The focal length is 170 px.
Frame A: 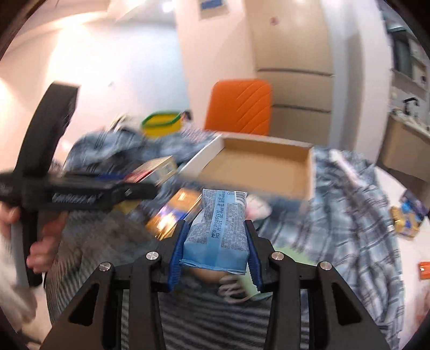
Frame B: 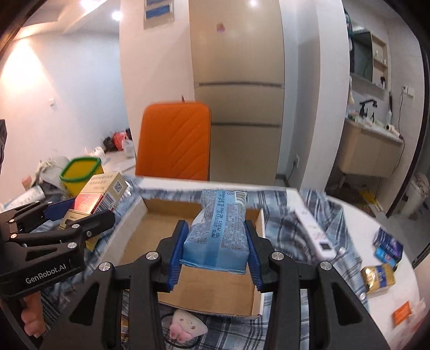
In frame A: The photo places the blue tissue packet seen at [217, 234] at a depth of 3.8 inches.
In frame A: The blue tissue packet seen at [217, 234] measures 1.4 inches across.
